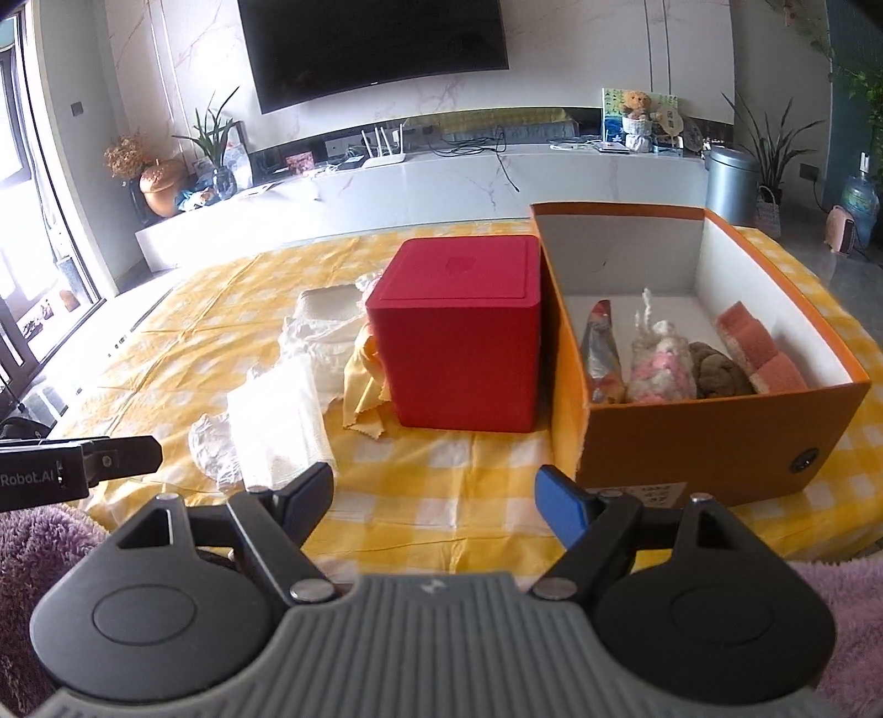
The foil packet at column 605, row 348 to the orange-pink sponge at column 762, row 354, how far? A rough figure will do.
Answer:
Taking depth into account, the foil packet and the orange-pink sponge are 5 inches apart.
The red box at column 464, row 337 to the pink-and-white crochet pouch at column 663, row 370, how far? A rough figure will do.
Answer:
Taking depth into account, the red box at column 464, row 337 and the pink-and-white crochet pouch are 5 inches apart.
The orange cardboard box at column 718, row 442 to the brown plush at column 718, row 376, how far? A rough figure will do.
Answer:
Taking depth into account, the orange cardboard box at column 718, row 442 and the brown plush are 4 inches apart.
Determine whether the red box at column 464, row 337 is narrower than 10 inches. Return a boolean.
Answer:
true
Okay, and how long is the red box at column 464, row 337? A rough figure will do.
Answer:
Along its longest axis, the red box at column 464, row 337 measures 7 inches.
